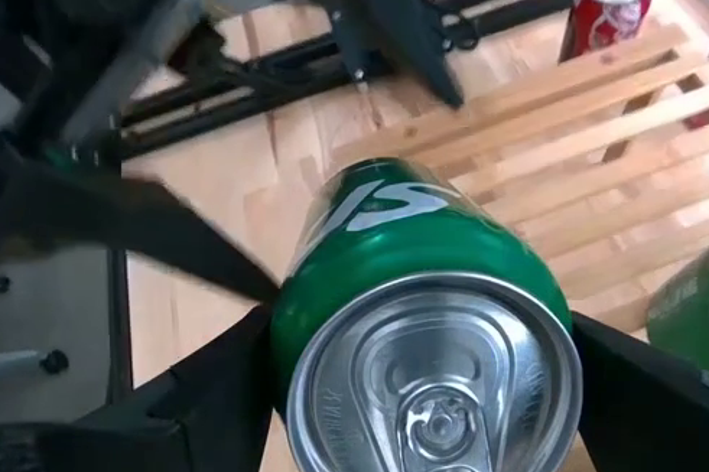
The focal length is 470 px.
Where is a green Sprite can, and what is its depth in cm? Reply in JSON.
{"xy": [428, 364], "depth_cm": 8.0}
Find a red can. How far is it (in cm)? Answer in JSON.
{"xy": [608, 9], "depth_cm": 40.0}
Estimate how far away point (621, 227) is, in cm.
26.3
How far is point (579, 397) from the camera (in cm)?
8.5
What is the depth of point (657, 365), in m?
0.077
